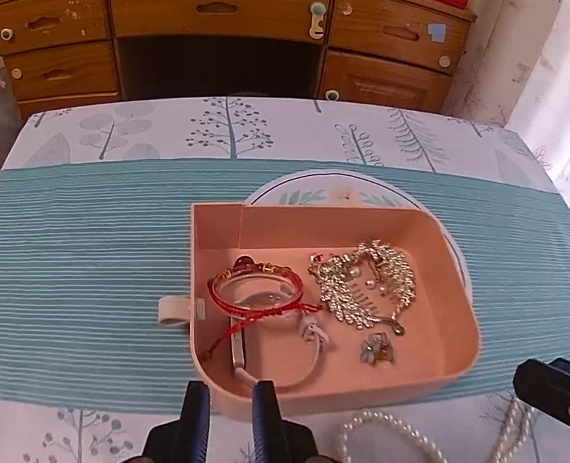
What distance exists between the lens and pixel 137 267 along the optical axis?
269 mm

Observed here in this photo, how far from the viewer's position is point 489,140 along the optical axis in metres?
0.467

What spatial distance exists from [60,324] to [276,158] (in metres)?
0.241

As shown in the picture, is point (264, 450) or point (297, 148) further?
point (297, 148)

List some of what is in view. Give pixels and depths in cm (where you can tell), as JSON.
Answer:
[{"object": "red cord bracelet", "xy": [255, 291]}, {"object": "pearl necklace", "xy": [406, 445]}, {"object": "rhinestone leaf hair comb", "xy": [365, 282], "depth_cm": 28.1}, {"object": "small brooch", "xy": [376, 354], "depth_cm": 24.1}, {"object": "pink tray", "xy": [457, 363]}, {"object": "wooden desk", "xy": [230, 17], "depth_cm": 78.0}]

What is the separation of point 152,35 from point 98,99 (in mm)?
241

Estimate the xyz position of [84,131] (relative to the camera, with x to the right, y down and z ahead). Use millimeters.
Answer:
(-211, -115, 368)

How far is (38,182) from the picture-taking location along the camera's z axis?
0.315 m

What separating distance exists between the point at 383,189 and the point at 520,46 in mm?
583

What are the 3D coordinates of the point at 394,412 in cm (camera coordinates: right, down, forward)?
(7.5, 11.4, 22.5)

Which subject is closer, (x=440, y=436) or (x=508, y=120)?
(x=440, y=436)

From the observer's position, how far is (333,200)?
33.9 centimetres

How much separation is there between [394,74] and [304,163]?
0.674m

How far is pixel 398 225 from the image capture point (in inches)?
11.45

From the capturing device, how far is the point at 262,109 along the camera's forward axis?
42.1 cm

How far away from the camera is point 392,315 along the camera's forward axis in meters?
0.267

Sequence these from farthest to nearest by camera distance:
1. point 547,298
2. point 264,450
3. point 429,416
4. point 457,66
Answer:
point 457,66, point 547,298, point 429,416, point 264,450

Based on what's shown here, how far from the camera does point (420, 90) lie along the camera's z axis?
0.925 metres
